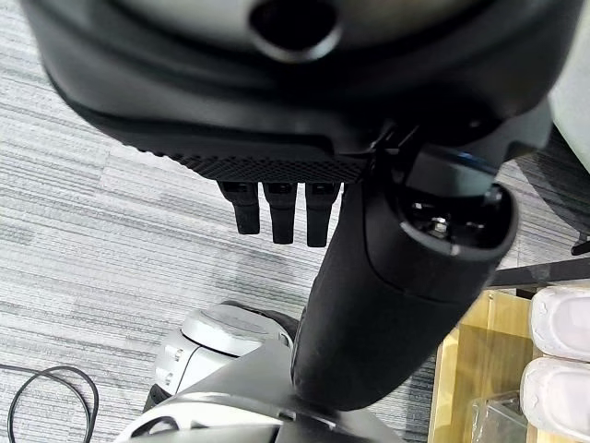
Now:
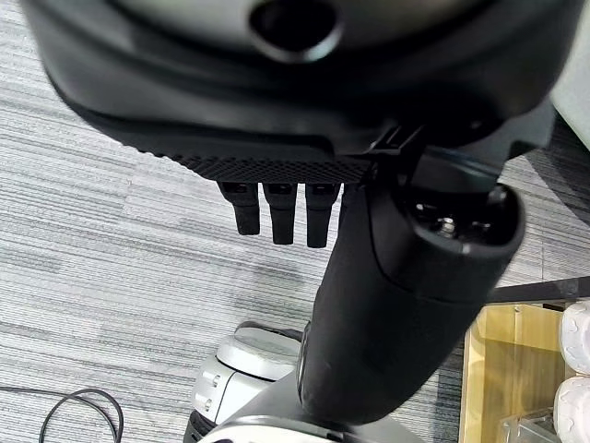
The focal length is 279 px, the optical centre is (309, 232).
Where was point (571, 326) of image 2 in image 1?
[540, 308]
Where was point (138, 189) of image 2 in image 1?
[117, 161]
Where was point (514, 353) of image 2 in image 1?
[486, 337]
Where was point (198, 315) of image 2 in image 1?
[177, 293]
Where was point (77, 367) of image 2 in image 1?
[49, 343]
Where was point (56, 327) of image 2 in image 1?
[27, 301]
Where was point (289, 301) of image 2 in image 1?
[272, 283]
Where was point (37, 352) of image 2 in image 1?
[6, 326]
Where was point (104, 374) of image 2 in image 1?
[77, 350]
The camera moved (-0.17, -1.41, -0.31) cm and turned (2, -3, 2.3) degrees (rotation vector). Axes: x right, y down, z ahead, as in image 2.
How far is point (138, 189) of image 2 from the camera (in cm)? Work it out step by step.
In image 1: (117, 161)
Lens distortion: small
Without the rotation = (117, 161) rotated by (-2, 3, -2.3) degrees = (137, 181)
Parallax in y = 181 - 189 = -8 px, too small to triangulate
Estimated depth: about 50.1 cm
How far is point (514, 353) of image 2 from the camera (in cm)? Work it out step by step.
In image 1: (486, 337)
Lens distortion: small
Without the rotation = (486, 337) rotated by (-2, 3, -2.3) degrees = (514, 344)
Parallax in y = 344 - 353 = -9 px, too small to triangulate
Estimated depth: about 44.6 cm
